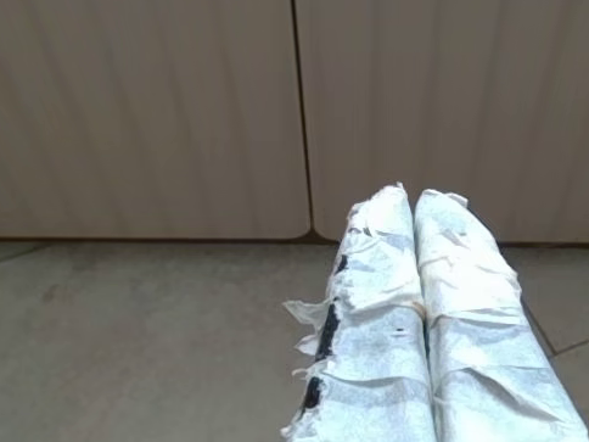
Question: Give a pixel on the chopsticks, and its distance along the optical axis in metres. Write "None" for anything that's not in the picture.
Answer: None

Question: Point to the floor. Write "None" for anything that's not in the picture.
Answer: (54, 404)

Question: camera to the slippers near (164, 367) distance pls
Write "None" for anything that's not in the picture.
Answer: None

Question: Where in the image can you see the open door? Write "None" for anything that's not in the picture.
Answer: None

